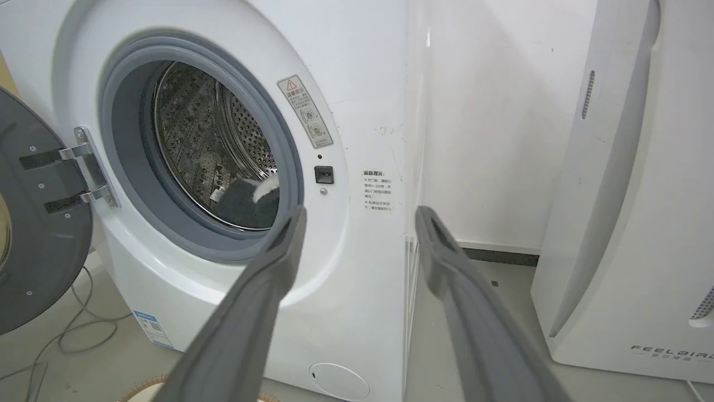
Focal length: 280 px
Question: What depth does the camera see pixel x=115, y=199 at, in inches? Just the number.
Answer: 18.3

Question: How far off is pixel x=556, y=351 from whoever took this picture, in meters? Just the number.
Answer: 0.556

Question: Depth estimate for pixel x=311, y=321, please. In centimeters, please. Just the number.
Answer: 43.2

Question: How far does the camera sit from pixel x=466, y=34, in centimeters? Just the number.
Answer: 63.1

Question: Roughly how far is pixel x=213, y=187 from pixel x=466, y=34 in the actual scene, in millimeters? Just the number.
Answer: 656

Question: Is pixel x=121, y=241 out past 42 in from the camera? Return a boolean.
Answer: False

